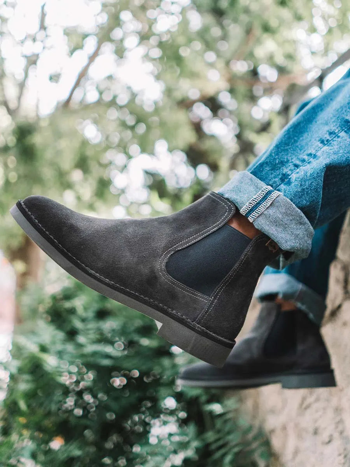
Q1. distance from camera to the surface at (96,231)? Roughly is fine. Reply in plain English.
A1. Estimated at 68 centimeters.

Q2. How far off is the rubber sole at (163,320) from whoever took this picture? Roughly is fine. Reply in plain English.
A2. 67 centimeters, roughly.

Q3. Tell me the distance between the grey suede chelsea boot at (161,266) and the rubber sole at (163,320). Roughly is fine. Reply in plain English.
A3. approx 6 centimeters

